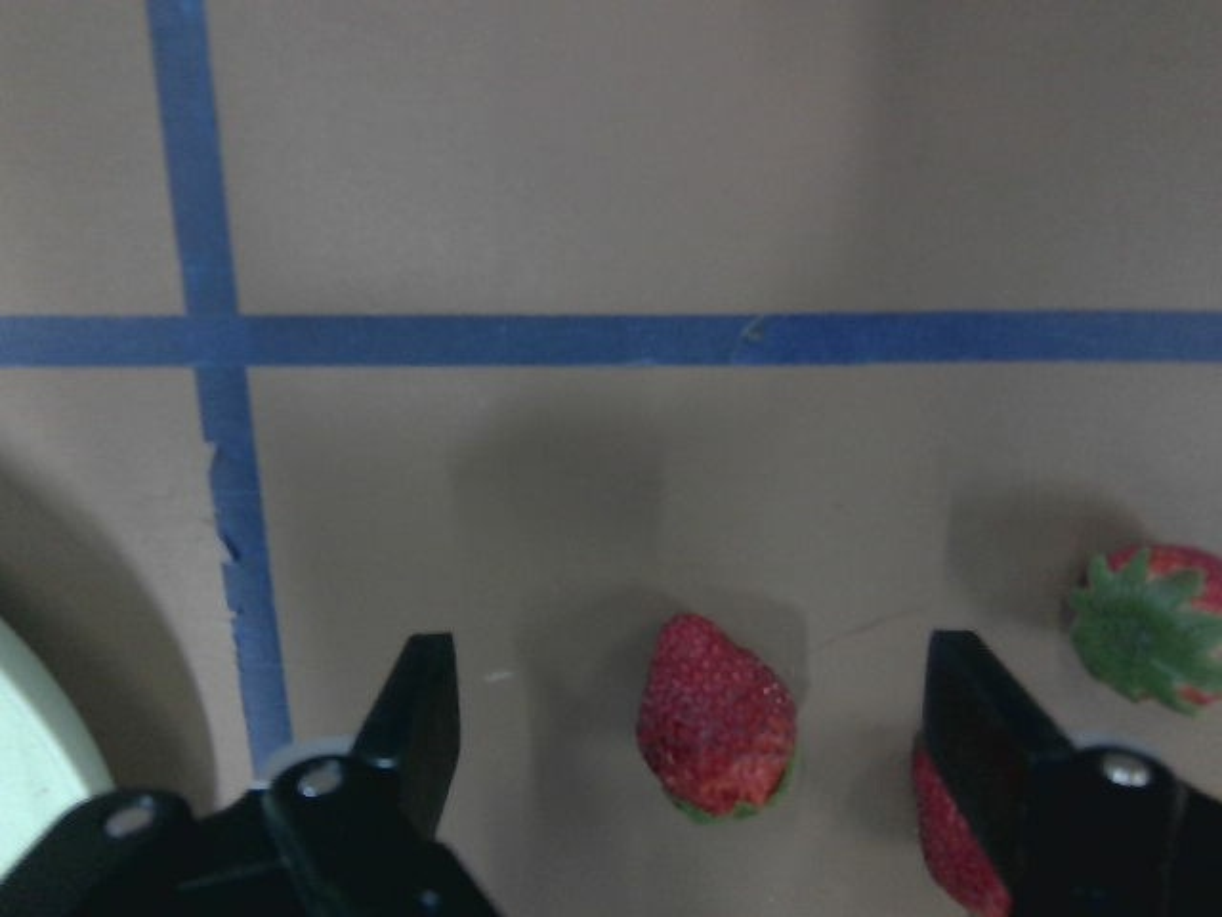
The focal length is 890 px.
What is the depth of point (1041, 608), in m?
0.186
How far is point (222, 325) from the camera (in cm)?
16.4
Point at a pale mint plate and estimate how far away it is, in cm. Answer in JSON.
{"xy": [52, 768], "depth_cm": 17.8}
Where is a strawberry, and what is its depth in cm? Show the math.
Position in the image: (718, 715)
Edges: (651, 664), (776, 789)
Span in pixels = √((776 − 651)² + (789 − 664)²) = 177 px
True span ≈ 3.3 cm
Depth = focal length × true span / span in pixels = 890 × 3.3 / 177 = 16.6 cm
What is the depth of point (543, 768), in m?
0.197
